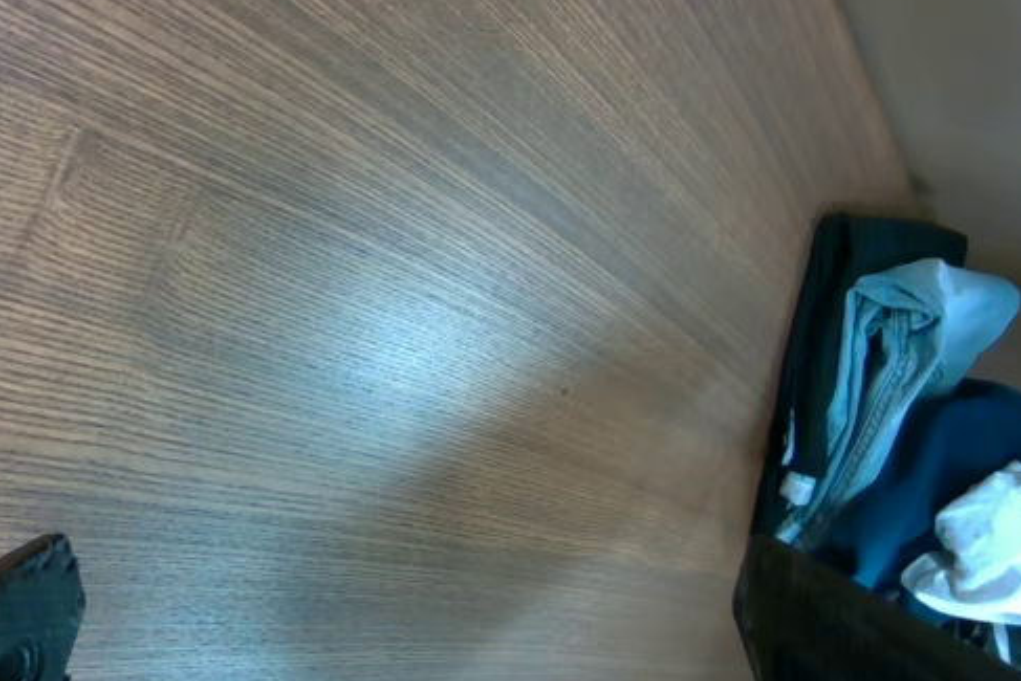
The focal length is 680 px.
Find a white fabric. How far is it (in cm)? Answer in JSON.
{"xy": [1003, 577], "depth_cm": 48.3}
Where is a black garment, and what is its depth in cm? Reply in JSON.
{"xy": [862, 244], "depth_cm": 48.5}
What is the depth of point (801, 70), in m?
0.42
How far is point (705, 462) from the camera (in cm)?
48.4
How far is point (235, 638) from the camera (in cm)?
26.0
